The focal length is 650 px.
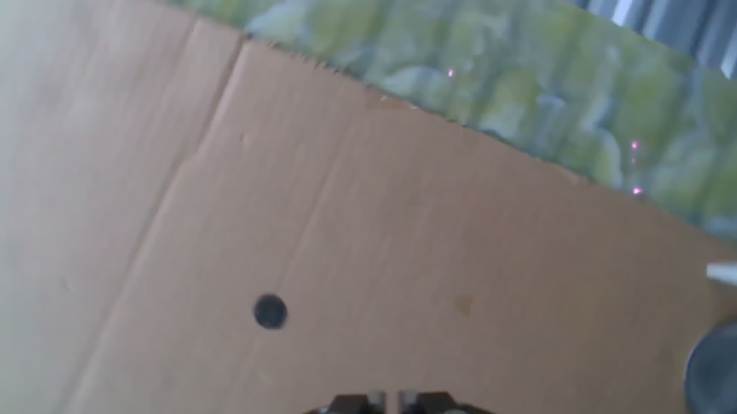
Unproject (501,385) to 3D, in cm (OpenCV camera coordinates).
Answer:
(8.5, 11.4, 40.9)

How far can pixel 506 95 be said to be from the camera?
41.0 centimetres

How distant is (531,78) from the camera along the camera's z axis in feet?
1.347

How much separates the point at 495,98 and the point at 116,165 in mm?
235

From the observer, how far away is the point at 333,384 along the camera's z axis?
40.7 cm

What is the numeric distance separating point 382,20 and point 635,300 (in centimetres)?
23.9

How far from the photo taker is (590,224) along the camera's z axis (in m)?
0.408

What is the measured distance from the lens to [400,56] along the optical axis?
1.340 ft

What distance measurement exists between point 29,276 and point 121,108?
0.373 ft

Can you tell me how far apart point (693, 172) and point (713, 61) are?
0.239 feet

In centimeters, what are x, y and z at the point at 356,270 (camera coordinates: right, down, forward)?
(-0.7, 3.9, 40.5)

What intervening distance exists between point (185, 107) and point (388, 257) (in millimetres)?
152

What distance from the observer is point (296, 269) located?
1.326 ft

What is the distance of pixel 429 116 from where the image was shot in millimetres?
404

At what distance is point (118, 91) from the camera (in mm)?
398

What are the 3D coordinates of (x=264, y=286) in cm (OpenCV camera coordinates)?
(-6.4, 4.9, 40.4)

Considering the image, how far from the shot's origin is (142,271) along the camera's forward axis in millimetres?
402
